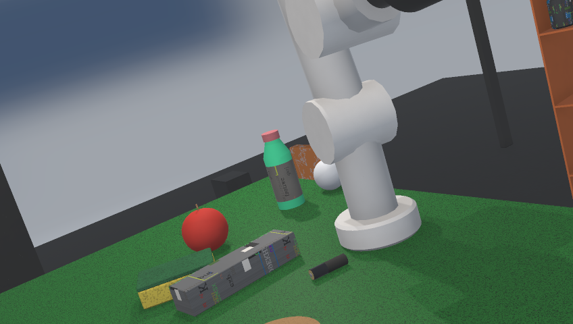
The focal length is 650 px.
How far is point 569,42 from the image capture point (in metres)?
2.350

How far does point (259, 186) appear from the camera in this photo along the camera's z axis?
135.3cm

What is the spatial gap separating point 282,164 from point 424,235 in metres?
0.345

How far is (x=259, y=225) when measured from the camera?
108.5cm

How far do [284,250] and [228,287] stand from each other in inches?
3.83

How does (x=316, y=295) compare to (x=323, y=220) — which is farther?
(x=323, y=220)

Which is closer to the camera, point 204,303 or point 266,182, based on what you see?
point 204,303

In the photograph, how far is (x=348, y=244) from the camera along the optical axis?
2.784ft

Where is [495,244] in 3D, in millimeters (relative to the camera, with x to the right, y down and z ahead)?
(237, 94, 740)

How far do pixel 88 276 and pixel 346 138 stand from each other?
548mm

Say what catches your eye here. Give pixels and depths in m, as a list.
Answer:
- ball (326, 176): 1.133 m
- sponge (167, 276): 0.872 m
- bottle (282, 171): 1.111 m
- battery (328, 266): 0.797 m

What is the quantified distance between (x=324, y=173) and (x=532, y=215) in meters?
0.419

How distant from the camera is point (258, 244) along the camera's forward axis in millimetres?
881

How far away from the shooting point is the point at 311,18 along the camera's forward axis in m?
0.662

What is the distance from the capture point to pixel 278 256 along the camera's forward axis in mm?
873

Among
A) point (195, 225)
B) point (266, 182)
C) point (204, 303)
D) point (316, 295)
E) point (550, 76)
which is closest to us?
point (316, 295)

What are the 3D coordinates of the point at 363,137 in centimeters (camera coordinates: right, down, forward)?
(9.6, -3.1, 81.2)

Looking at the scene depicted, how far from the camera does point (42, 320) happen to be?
951 millimetres
